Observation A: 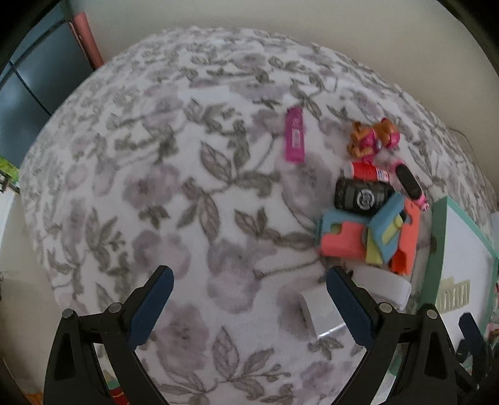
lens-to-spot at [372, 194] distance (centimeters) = 14.7
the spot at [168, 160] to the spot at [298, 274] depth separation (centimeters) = 3.7
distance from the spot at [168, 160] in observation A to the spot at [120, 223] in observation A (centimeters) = 8.9
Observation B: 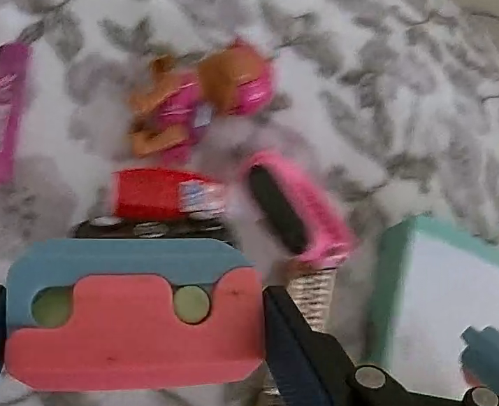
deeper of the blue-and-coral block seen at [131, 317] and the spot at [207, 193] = spot at [207, 193]
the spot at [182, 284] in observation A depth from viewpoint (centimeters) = 15.7
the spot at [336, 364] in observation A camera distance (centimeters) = 12.9
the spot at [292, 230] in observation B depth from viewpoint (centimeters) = 18.9
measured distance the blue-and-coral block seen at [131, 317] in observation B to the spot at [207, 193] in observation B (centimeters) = 10.0
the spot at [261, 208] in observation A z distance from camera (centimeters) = 17.8
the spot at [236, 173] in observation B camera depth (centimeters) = 22.7
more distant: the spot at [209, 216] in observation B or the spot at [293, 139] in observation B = spot at [293, 139] in observation B
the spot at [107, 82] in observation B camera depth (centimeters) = 21.8
